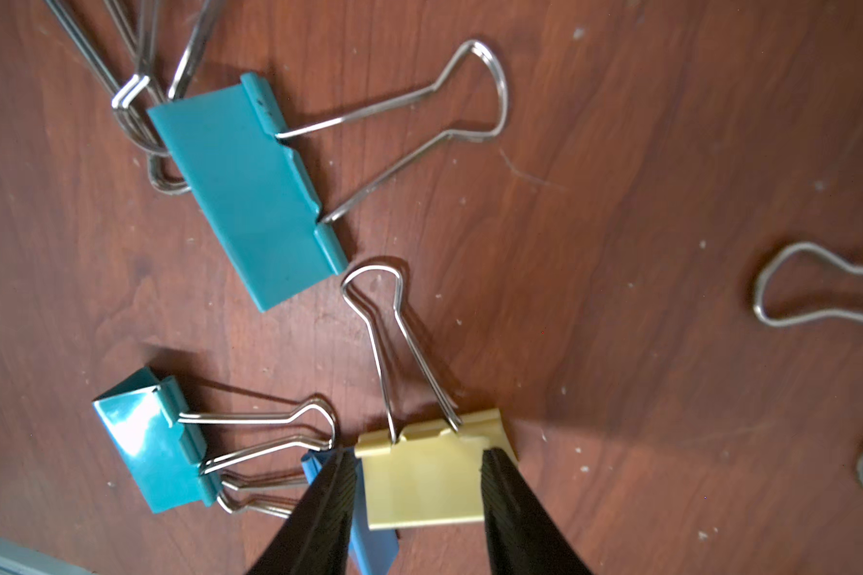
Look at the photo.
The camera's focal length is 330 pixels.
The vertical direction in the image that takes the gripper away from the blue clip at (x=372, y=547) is up.
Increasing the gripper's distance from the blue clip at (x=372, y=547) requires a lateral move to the right.
